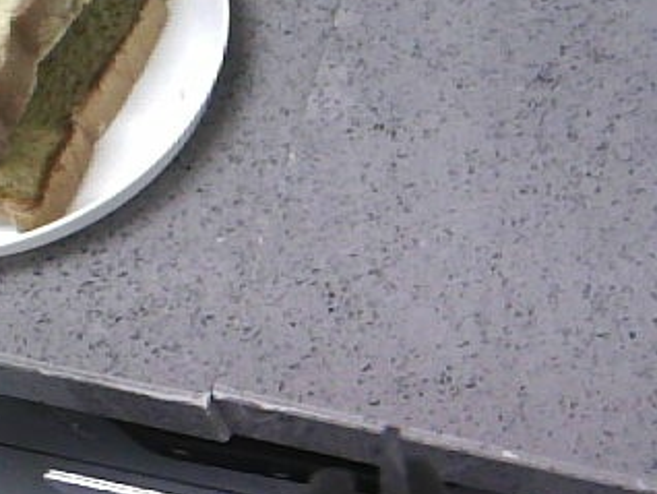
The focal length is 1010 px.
Depth comparison of pixel (191, 46) and pixel (5, 98): the farther is pixel (191, 46).
Straight-line distance, pixel (631, 325) to pixel (292, 298): 11 cm.
Looking through the camera, pixel (236, 17) is about 40 cm away.
Pixel (631, 325) is at a depth of 32 cm.
In this image, the depth of pixel (251, 69) is roughly 39 cm.
